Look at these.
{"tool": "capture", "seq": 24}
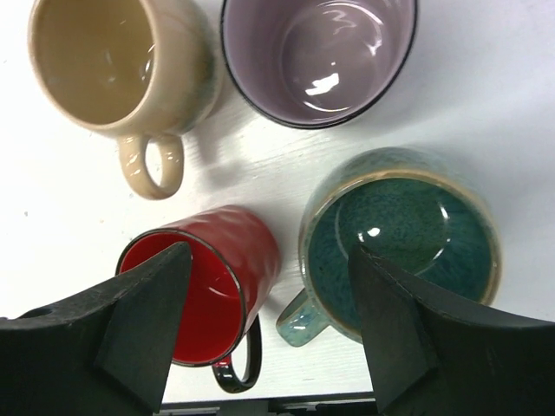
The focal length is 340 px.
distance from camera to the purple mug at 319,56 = 226 mm
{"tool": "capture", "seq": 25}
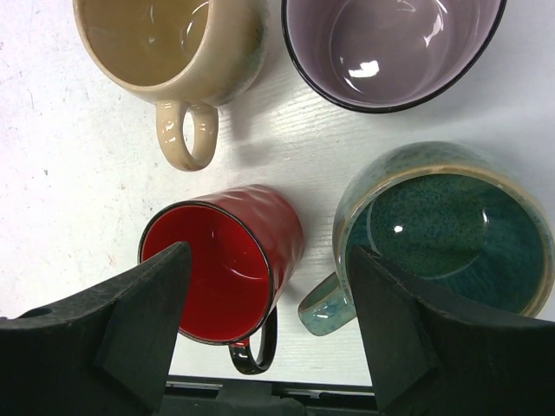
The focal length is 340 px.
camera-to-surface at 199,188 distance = 283 mm
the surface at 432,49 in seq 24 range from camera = 211 mm
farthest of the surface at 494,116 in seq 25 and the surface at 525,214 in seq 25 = the surface at 494,116 in seq 25
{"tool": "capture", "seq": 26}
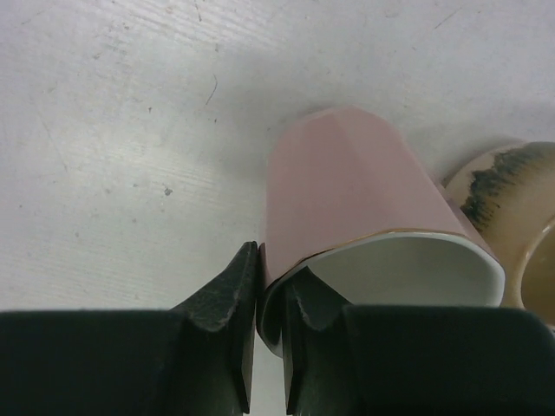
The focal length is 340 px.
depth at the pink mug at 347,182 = 131 mm
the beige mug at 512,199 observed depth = 171 mm
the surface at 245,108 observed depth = 206 mm
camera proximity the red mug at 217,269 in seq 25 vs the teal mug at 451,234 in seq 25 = the teal mug
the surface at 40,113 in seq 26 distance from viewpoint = 195 mm
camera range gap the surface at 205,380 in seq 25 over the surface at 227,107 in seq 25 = 69 mm
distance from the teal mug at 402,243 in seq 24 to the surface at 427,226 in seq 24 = 20 mm
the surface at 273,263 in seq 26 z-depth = 115 mm
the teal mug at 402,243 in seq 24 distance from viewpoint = 232 mm
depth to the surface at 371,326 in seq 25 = 115 mm
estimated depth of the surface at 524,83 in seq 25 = 197 mm
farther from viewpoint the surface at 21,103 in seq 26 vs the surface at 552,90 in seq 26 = the surface at 552,90 in seq 26
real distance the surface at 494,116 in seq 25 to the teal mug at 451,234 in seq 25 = 77 mm
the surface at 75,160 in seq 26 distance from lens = 207 mm
